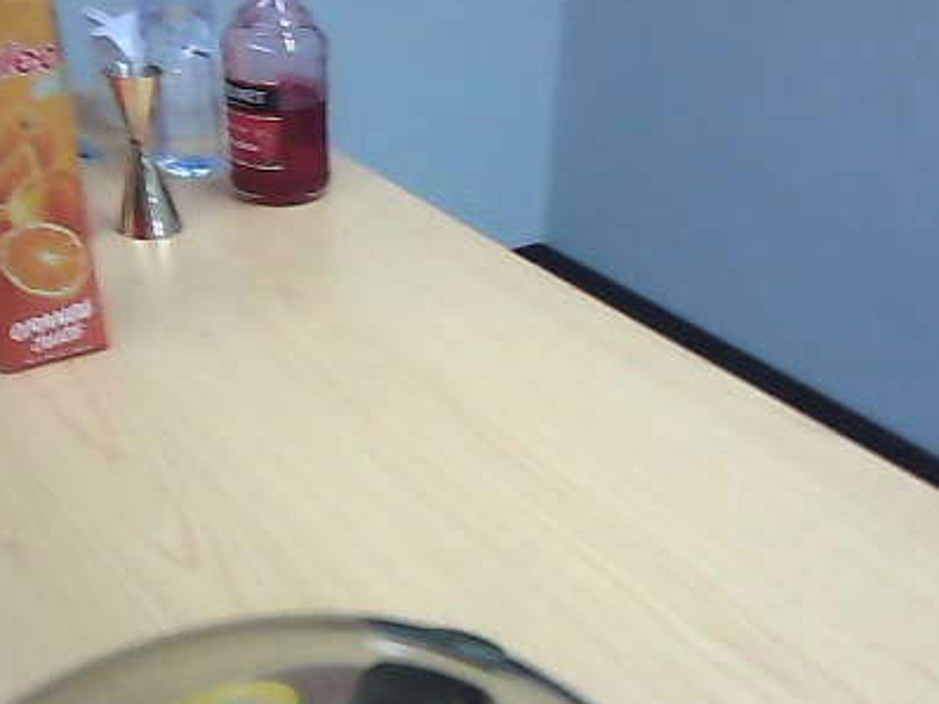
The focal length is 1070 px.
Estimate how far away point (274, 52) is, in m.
0.861
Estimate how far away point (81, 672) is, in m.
0.470
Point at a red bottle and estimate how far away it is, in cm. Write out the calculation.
Location: (271, 43)
Opposite edges: (225, 66), (326, 64)
Size in pixels = √((326 − 225)² + (66 − 64)²) = 101 px
Physical size ≈ 8.2 cm
Distance = focal length × physical size / size in pixels = 1070 × 8.2 / 101 = 86.9 cm
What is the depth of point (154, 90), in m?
0.802
